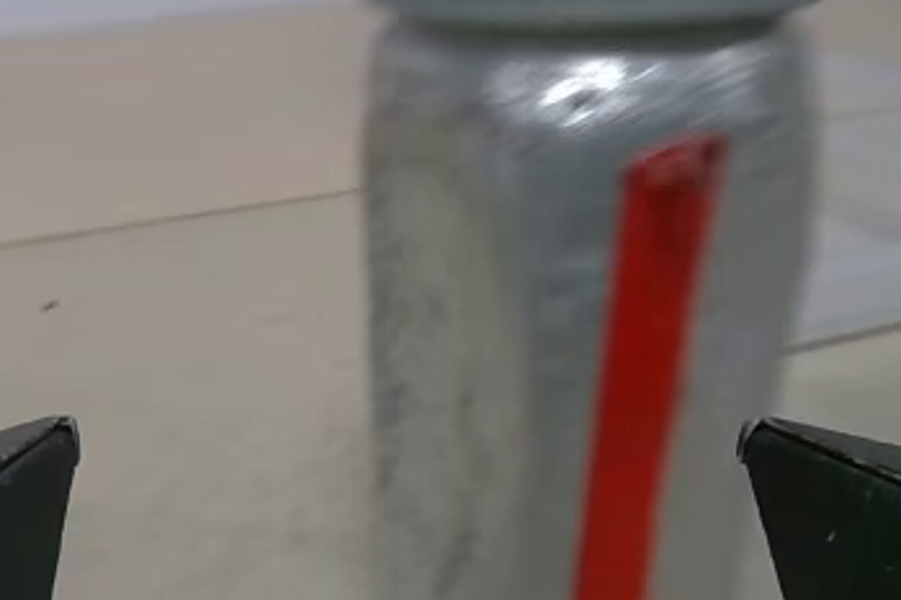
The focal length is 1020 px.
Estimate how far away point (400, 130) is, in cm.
10.7
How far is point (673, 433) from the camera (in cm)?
11.1
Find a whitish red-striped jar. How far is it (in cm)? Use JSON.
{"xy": [588, 173], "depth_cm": 9.6}
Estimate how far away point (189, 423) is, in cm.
22.9
